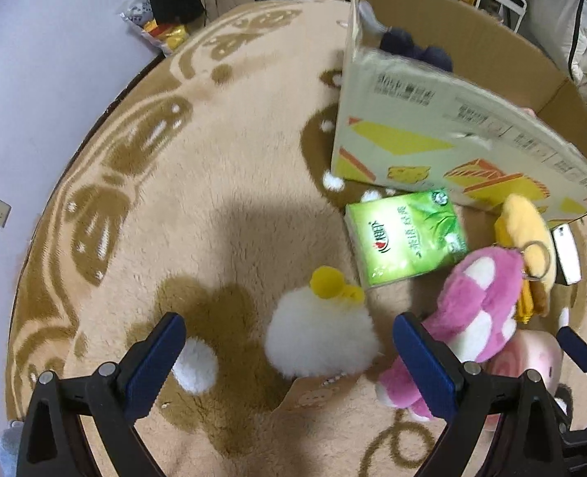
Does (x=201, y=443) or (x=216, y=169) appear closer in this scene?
(x=201, y=443)

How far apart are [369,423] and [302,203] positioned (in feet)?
0.532

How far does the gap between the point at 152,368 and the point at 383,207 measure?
0.147 m

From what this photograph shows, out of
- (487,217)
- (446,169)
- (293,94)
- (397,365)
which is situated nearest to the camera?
(397,365)

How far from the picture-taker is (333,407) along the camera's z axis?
0.448ft

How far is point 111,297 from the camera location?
16.0cm

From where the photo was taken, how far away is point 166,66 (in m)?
0.274

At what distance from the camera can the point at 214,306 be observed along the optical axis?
159 mm

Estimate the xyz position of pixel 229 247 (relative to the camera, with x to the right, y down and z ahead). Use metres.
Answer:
(-0.044, 0.006, 0.172)

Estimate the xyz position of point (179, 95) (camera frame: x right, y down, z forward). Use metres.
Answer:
(-0.119, -0.151, 0.217)

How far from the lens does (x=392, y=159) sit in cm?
14.5

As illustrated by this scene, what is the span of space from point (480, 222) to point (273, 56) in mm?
265

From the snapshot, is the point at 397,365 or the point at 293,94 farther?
the point at 293,94

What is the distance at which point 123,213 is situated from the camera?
18.5 cm

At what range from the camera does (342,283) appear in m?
0.123

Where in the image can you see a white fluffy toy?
[320,338]

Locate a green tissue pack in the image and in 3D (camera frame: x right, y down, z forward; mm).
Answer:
(407,237), at (68, -1, 141)

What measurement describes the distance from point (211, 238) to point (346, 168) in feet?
0.348

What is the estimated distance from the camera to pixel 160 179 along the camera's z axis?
0.624ft

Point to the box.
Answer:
(458, 138)
